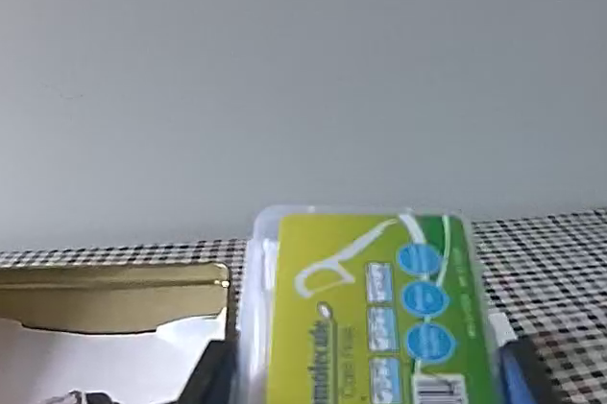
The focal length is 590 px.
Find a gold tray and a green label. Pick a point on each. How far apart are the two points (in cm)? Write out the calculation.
Gold tray: pixel (66, 309), depth ~ 32.1 cm
Green label: pixel (381, 378), depth ~ 10.5 cm
Gap across the image ~ 18.8 cm
Depth gap = 32.1 - 10.5 = 21.6 cm
Straight-line distance = sqrt(gap across the image**2 + depth gap**2) = sqrt(18.8**2 + 21.6**2) = 28.6 cm
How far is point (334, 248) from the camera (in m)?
0.127
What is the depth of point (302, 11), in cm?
48.1
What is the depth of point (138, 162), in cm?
48.9
